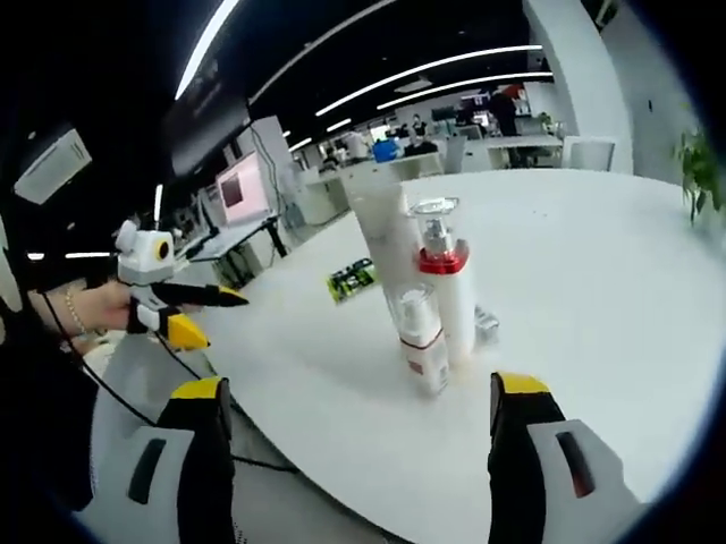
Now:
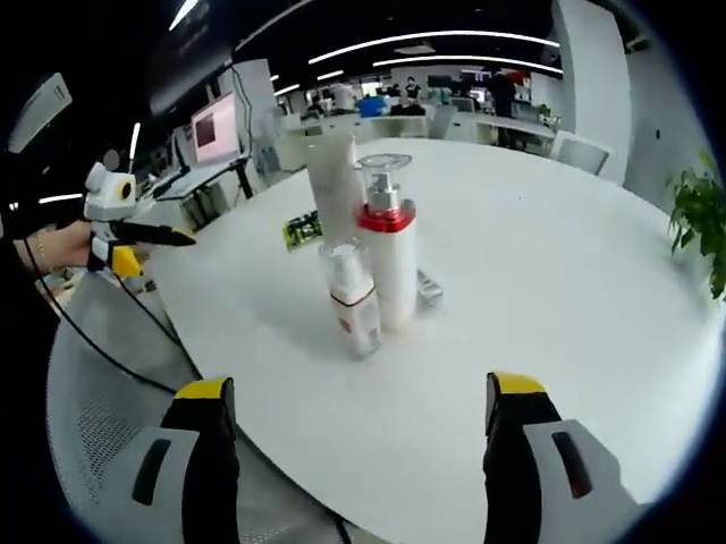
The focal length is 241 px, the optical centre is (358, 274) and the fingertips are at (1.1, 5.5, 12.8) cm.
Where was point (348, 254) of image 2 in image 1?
[418, 299]
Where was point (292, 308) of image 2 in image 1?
[351, 358]
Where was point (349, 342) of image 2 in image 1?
[420, 383]
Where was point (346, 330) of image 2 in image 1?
[417, 372]
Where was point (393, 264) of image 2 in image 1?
[453, 303]
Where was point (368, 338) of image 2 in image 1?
[438, 377]
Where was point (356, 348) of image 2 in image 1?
[428, 388]
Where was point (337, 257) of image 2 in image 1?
[407, 303]
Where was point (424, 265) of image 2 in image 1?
[479, 299]
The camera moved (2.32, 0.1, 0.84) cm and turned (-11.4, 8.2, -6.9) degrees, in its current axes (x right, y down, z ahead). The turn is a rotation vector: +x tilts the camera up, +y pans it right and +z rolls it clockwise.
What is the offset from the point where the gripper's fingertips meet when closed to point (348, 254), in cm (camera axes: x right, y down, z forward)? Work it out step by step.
Same point in image 1: (418, 299)
Lens distortion: small
With the camera's turn undone = (418, 299) rotated by (11.4, -8.2, 6.9) degrees = (382, 256)
Shift in x = 382 - 348 = 34 px
Pixels from centre = 382 - 358 = 24 px
Depth = (focal length * move right - pixels from centre * move ahead) / shift = (241 * 2.32 - 24 * 0.84) / 34 = (559.12 - 20.16) / 34 = 538.96 / 34 = 15.9 cm
Right of the camera = (x - centre x) * depth / focal length = (348 - 358) * 15.9 / 241 = -0.7 cm
Down from the camera = (y - centre y) * depth / focal length = (254 - 274) * 15.9 / 241 = -1.3 cm
From the fingertips = (right, down, depth) - fingertips = (-0.7, -1.3, 15.9) - (1.1, 5.5, 12.8) = (-1.8, -6.8, 3.1) cm
Between the fingers? no
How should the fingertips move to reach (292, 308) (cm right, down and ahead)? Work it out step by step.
Same point in image 1: (351, 358)
Lens distortion: too large to triangulate
Depth by eye: about 29.4 cm
Right of the camera: about -8.4 cm
Down from the camera: about 4.4 cm
From the fingertips = (right, down, depth) - fingertips = (-8.4, 4.4, 29.4) - (1.1, 5.5, 12.8) = (-9.5, -1.1, 16.6) cm
Between the fingers? no
